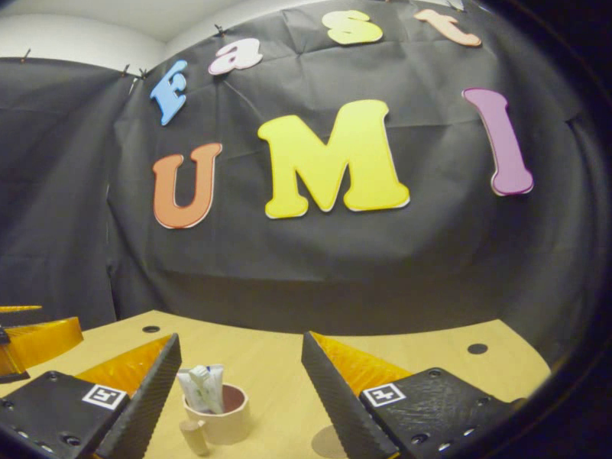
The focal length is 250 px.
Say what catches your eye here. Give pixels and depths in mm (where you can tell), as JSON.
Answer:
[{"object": "desk", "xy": [423, 349], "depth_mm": 446}, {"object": "cup", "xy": [226, 420]}]

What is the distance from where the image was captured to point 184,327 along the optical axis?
61.9 cm

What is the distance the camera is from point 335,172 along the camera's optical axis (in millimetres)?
572

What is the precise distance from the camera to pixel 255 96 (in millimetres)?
668

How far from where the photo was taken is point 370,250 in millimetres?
533

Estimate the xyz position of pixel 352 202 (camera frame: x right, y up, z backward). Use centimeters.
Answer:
(10.9, 6.8, -55.5)

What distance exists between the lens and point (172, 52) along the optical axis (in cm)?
100.2

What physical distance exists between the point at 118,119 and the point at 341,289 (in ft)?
4.262

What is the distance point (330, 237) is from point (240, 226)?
253 millimetres

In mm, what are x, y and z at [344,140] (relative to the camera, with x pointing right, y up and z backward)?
(104, 242, -566)

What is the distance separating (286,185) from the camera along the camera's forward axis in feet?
2.032

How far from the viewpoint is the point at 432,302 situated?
19.62 inches

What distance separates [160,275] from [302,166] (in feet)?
2.045

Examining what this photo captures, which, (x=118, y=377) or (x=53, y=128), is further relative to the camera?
(x=53, y=128)

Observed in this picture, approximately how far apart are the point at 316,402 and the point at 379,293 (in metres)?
0.303

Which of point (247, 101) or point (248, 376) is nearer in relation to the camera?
point (248, 376)

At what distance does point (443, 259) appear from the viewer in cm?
48.3
